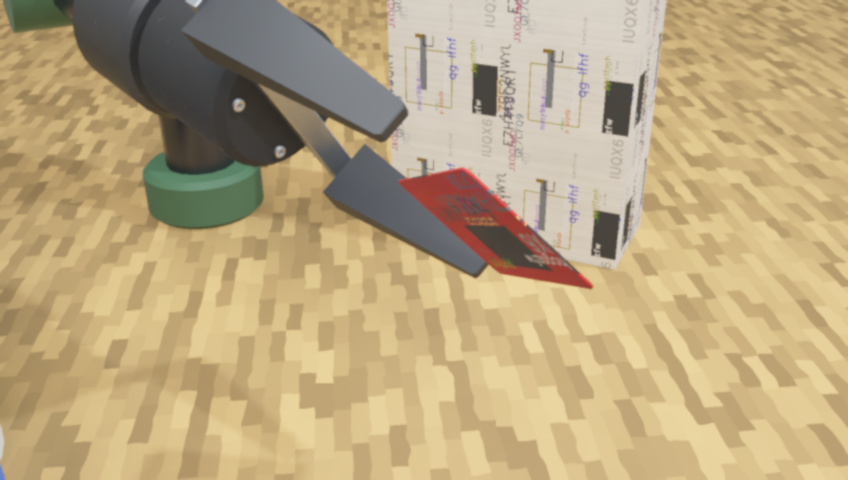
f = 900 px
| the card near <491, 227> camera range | 29.2 centimeters |
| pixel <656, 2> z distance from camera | 51.6 centimeters |
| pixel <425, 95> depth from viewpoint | 56.5 centimeters |
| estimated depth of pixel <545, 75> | 52.5 centimeters |
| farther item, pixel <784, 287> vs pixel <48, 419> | pixel <784, 287> |
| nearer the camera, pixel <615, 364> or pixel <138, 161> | pixel <615, 364> |
